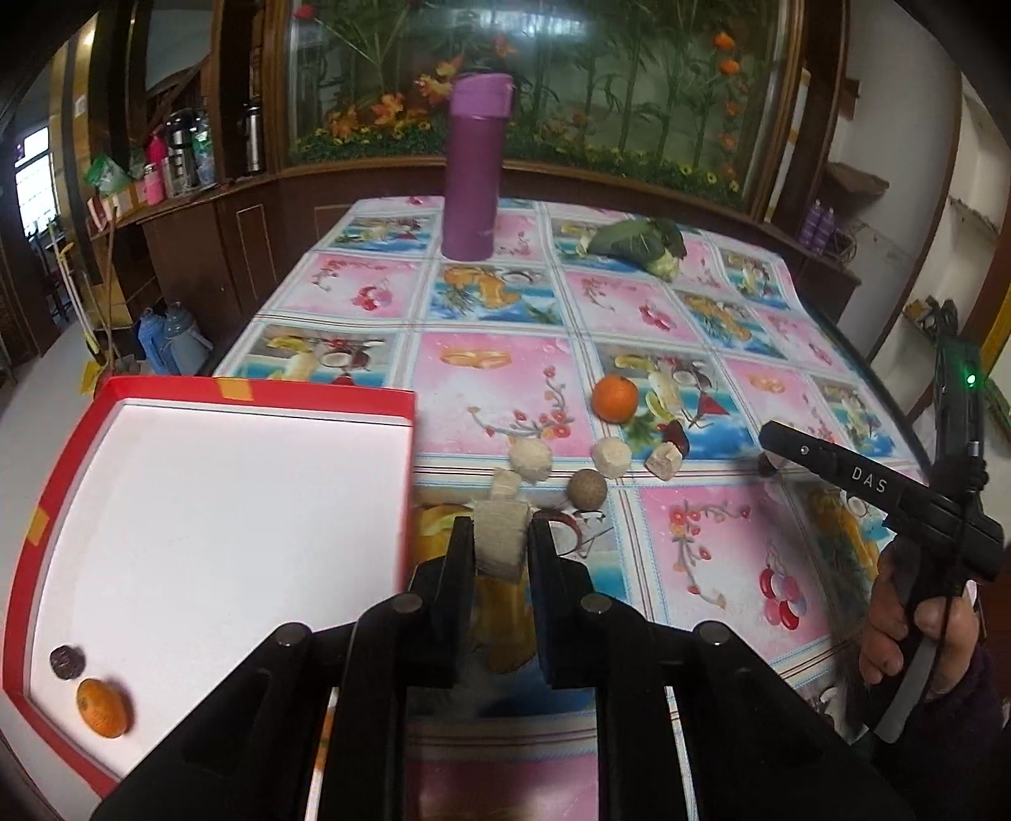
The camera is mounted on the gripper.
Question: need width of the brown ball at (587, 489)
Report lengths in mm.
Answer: I'd say 22 millimetres.

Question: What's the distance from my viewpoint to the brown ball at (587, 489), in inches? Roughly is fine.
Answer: Around 8 inches.

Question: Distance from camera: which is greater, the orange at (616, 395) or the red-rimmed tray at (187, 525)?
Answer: The farther one is the orange.

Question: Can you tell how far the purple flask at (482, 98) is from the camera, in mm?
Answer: Somewhere near 282 millimetres.

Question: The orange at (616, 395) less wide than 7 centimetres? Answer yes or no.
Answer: yes

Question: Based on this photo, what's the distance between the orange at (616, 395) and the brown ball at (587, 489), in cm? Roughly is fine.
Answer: Estimated: 8 centimetres.

